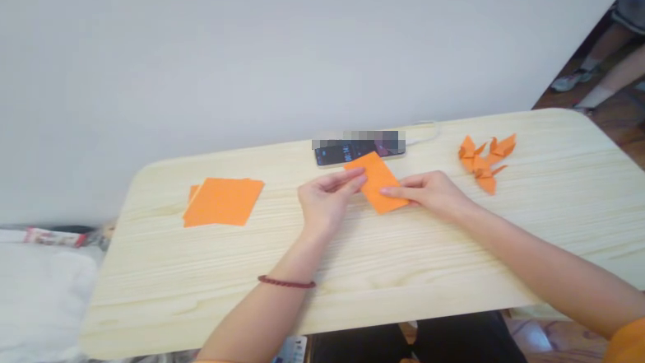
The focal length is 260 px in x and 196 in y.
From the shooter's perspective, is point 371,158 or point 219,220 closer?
point 371,158

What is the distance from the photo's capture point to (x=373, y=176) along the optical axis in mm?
341

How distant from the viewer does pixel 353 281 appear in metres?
0.296

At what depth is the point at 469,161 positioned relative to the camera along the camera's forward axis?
1.255 ft

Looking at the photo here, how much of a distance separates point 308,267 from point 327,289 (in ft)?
0.160

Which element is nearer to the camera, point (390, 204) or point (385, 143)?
point (390, 204)

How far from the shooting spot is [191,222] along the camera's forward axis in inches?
16.45

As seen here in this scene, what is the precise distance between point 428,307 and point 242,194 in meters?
0.339

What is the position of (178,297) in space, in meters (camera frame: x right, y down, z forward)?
(-0.182, 0.197, 0.339)

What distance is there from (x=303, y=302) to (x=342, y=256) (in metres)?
0.085

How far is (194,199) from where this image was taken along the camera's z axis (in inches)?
17.71

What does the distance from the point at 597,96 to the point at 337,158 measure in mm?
1500

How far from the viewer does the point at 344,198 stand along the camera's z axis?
321mm

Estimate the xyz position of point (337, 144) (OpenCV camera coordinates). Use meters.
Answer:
(0.028, -0.079, 0.454)

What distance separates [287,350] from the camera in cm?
83.1

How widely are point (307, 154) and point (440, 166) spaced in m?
0.220

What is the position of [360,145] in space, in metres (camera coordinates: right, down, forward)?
(0.065, -0.080, 0.450)

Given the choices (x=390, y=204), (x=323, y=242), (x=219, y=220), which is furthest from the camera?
(x=219, y=220)

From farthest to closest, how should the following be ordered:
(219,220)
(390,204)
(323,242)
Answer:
(219,220), (390,204), (323,242)

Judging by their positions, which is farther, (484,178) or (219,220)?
(219,220)

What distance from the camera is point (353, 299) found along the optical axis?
0.284m

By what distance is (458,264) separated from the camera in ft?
0.913

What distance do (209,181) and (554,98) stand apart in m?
1.918
